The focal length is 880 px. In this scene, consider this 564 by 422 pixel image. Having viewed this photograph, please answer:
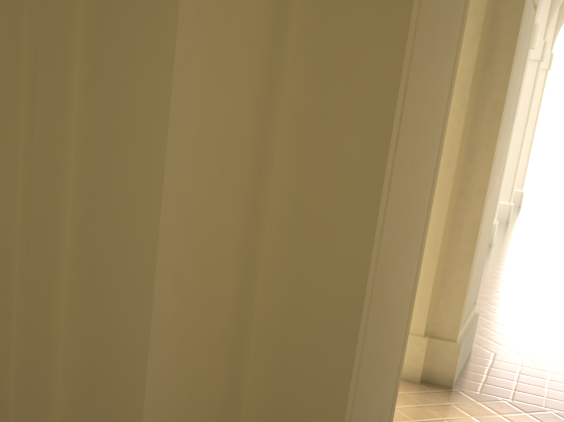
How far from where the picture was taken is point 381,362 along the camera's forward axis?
422 cm

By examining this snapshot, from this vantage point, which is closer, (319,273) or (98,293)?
(98,293)

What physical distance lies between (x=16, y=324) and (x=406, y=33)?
5.77 ft

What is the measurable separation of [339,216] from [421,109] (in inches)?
28.4

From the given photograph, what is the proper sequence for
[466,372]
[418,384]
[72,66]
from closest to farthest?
[72,66] < [418,384] < [466,372]

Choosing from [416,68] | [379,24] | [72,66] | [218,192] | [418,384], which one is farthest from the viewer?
[418,384]

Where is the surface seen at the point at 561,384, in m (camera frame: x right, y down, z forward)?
(2.78, 1.70, 8.51)

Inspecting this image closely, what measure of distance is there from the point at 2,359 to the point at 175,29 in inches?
42.3

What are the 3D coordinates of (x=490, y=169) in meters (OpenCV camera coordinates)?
(1.80, -0.35, 7.74)

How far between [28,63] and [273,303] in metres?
1.52

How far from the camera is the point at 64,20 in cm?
262

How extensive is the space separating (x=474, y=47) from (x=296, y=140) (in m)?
4.45

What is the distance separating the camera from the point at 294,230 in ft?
11.8

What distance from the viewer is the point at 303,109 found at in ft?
11.6

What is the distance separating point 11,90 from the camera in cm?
249

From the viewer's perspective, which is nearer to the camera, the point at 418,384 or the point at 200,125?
the point at 200,125

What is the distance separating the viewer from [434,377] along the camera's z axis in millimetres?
8013

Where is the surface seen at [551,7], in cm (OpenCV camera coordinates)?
(578, -429, 1968)

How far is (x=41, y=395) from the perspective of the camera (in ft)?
9.06

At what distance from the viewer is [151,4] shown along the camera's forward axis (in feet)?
8.60

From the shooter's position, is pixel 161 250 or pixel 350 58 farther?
pixel 350 58

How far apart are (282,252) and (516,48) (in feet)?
15.4

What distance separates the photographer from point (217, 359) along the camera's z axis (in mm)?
3346
